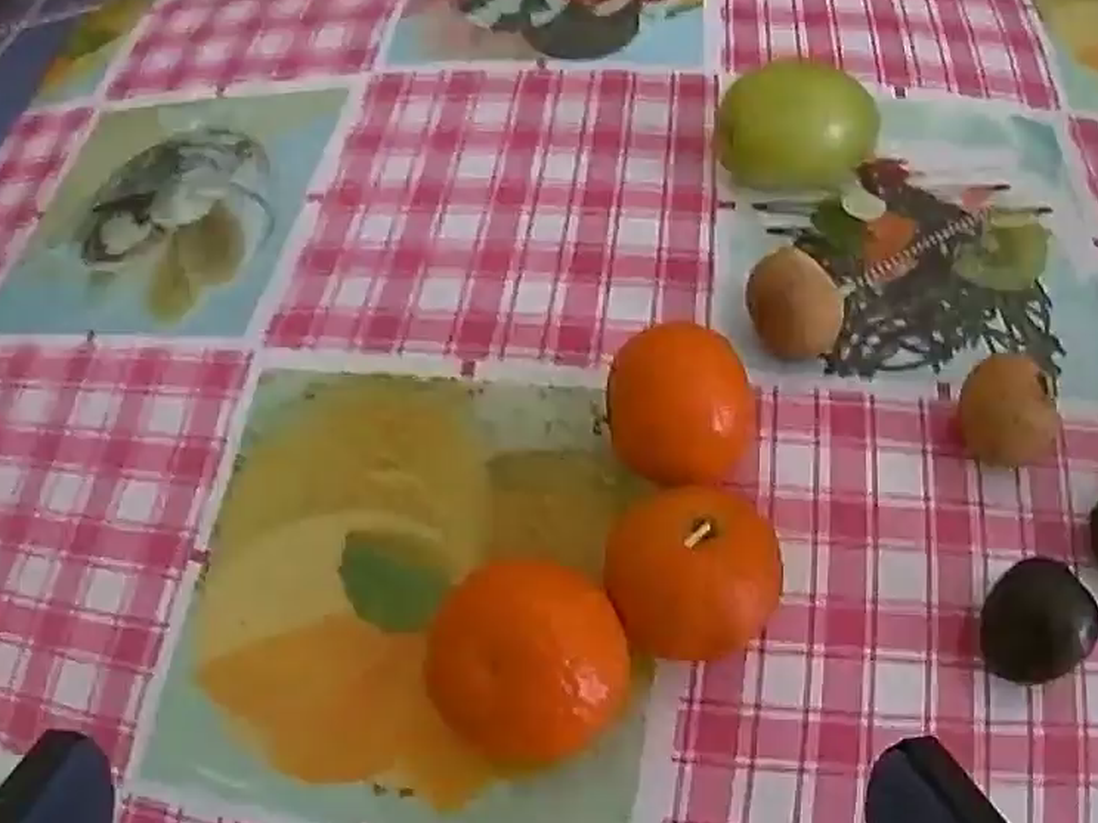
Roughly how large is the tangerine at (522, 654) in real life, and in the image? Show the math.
True span ≈ 3.9 cm
Opposite edges: (462, 581), (592, 740)
Apparent span = sqrt((592 - 462)^2 + (740 - 581)^2) = 205 px
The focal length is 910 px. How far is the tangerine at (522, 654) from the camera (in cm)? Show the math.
Distance = focal length * true span / apparent span = 910 * 3.9 / 205 = 17.3 cm
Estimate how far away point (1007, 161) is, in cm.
24.1
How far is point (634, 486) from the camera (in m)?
0.211
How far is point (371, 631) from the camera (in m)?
0.205
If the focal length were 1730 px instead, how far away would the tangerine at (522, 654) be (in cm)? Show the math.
Distance = focal length * true span / apparent span = 1730 * 3.9 / 205 = 32.9 cm
